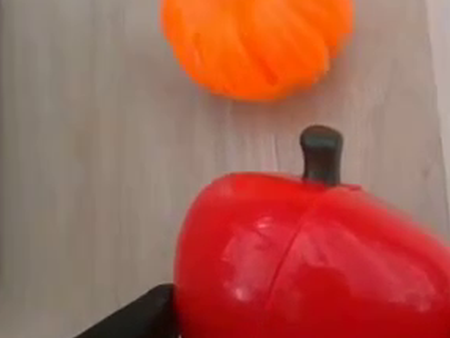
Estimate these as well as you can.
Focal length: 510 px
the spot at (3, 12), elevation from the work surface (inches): 0
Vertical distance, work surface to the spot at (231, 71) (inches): 1
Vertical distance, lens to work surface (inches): 6
